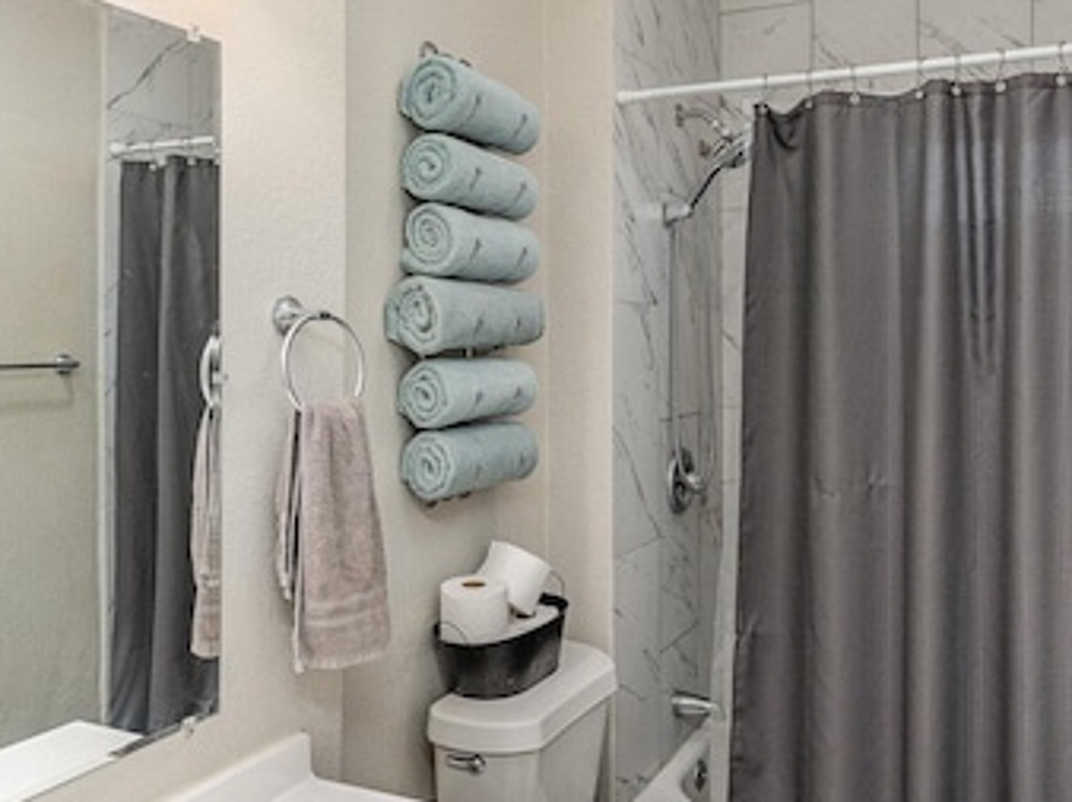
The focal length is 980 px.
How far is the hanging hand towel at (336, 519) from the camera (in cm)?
135.8
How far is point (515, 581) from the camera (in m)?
1.829
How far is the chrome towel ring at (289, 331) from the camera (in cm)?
138.9
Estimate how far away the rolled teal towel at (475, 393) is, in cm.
169.4
